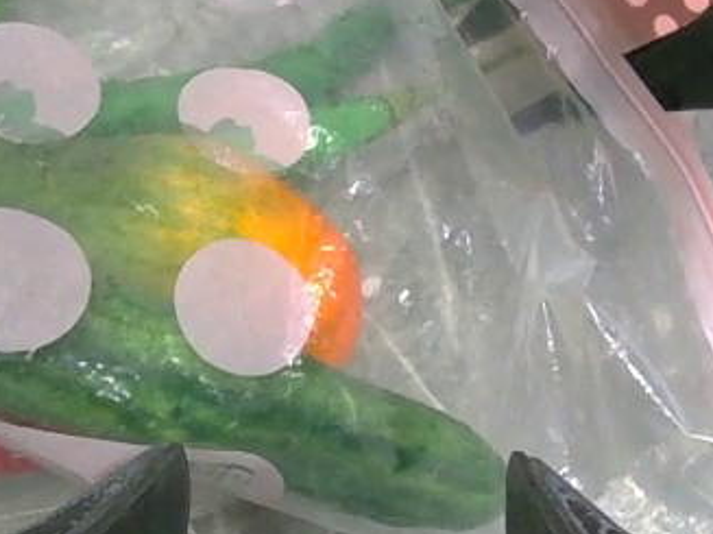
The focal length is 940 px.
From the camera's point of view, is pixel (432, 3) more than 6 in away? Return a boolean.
True

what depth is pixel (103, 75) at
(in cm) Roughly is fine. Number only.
20

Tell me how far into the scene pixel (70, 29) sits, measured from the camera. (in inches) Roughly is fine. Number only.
8

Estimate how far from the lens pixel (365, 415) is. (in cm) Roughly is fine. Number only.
18

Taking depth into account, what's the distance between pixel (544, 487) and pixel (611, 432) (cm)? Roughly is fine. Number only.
16

